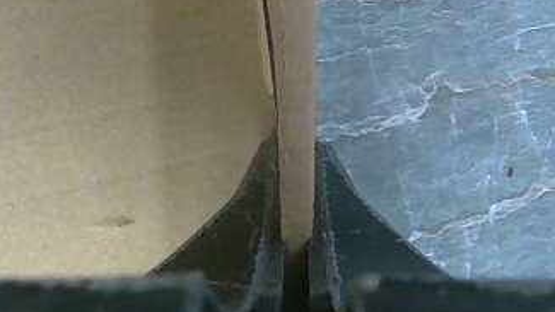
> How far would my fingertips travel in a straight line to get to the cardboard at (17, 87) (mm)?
approximately 60 millimeters
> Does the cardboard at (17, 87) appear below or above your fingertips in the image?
above
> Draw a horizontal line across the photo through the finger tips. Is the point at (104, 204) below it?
yes
